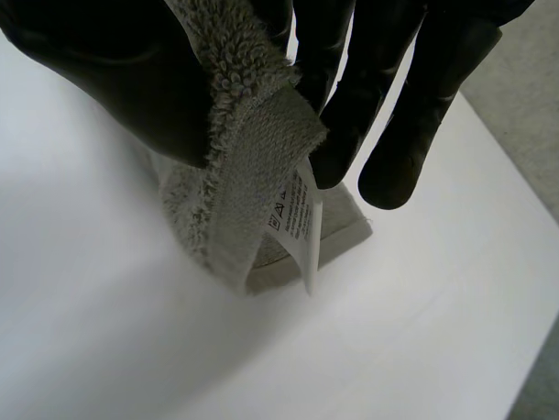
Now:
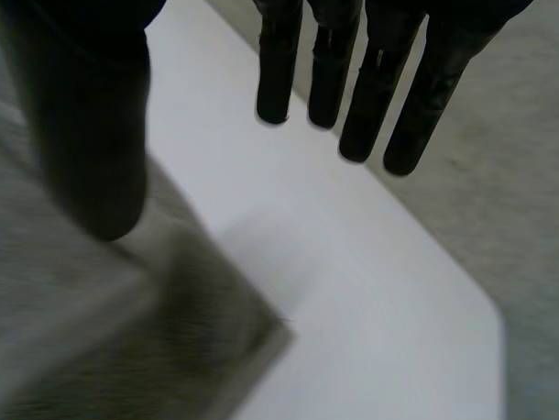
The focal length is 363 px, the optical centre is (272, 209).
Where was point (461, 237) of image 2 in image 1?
out of view
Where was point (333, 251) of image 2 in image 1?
[424, 163]
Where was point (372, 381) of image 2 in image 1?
[437, 258]
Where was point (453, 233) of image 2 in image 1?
[550, 181]
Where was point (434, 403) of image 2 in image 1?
[488, 293]
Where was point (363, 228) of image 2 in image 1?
[456, 155]
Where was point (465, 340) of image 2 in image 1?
[535, 267]
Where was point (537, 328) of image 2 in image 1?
out of view
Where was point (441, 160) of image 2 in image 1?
[554, 106]
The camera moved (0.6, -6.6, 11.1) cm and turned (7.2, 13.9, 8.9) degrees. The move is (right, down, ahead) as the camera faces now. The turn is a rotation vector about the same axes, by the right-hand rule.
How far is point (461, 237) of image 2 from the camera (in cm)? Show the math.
In image 1: out of view, so can't triangulate
Estimated depth ≈ 59.9 cm
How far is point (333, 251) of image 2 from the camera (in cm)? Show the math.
In image 1: (424, 163)
Lens distortion: small
With the camera's turn undone = (424, 163) rotated by (-7.2, -13.9, -8.9) degrees = (323, 196)
Parallax in y = 196 − 251 = -55 px
Pixels from centre = 196 − 209 = -13 px
Depth = (focal length × move down − pixels from centre × move ahead) / parallax = (363 × (-6.6) − (-13) × 11.1) / (-55) = (-2395.8 − (-144.3)) / (-55) = -2251.5 / (-55) = 40.9 cm
